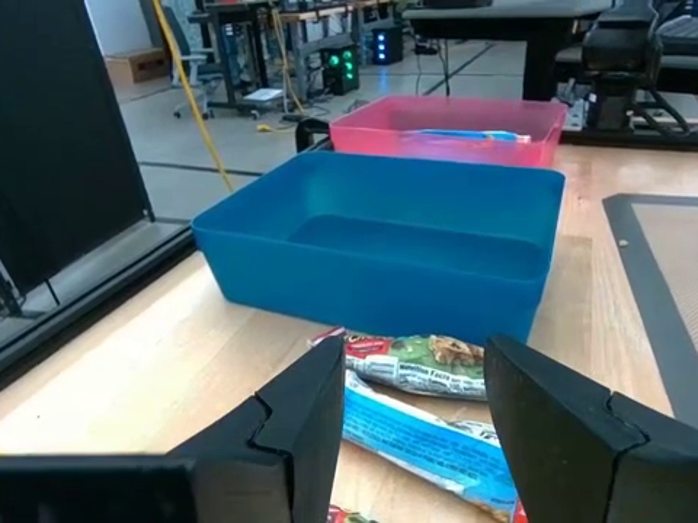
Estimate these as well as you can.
Report the depth value at the point at (64, 144). Round it.
2.1 m or so.
Let me know the depth of the point at (278, 102). Round it.
It's roughly 3.8 m from the lens.
which one is more distant the point at (99, 175) or the point at (250, 32)
The point at (250, 32) sits farther back.
Say the depth of the point at (388, 307). Round it.
0.3 m.
What's the straight distance from the point at (250, 32) over to the point at (103, 249)? Round it.
Around 2.4 m, point to point.
